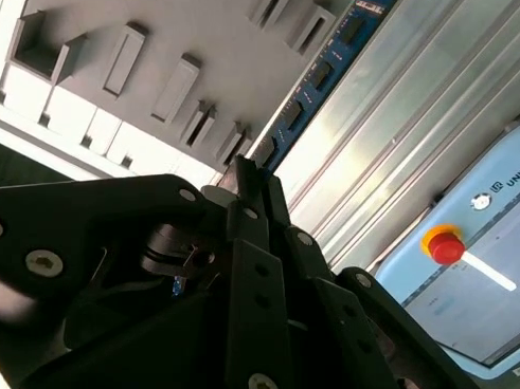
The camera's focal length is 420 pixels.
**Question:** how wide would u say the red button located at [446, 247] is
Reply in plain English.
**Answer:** To fit around the red button located at [446, 247], the fingers should spread 1.2 inches.

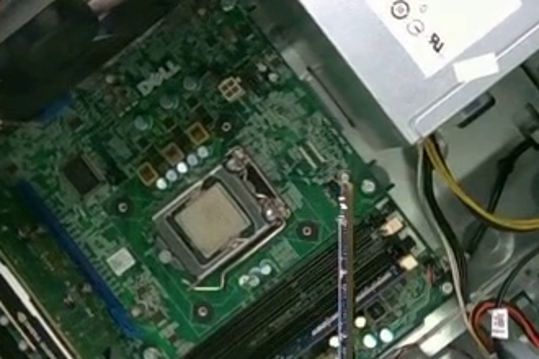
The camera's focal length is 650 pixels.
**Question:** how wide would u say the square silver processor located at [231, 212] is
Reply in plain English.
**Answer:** To fit around the square silver processor located at [231, 212], the fingers should spread 1.9 inches.

